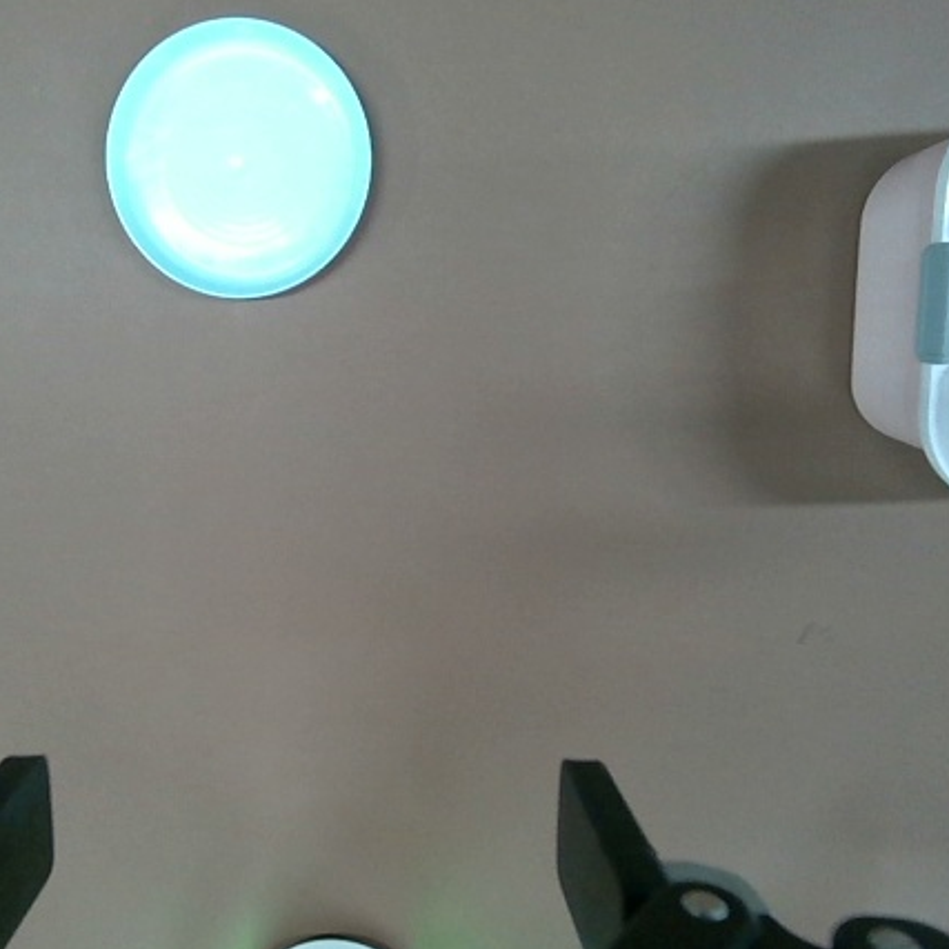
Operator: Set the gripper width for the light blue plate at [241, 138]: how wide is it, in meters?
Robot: 0.184
